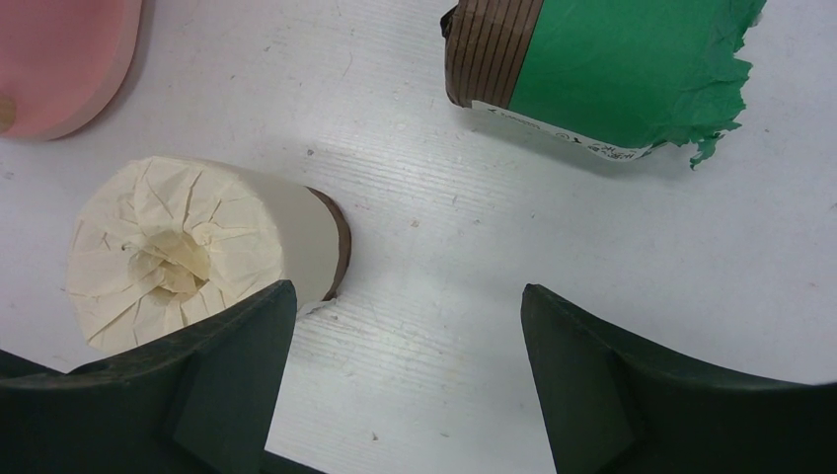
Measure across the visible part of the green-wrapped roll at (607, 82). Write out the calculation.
Actual span ≈ 14.8 cm
Opposite edges: (447, 82), (743, 82)
Span in pixels = 743 - 447 = 296 px
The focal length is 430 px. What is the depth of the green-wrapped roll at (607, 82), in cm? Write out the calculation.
Depth = focal length × actual span / span in pixels = 430 × 14.8 / 296 = 21.5 cm
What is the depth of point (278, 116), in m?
0.319
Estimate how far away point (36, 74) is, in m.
0.312
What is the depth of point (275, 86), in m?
0.319
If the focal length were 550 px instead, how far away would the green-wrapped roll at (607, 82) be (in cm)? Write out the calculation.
Depth = focal length × actual span / span in pixels = 550 × 14.8 / 296 = 27.5 cm
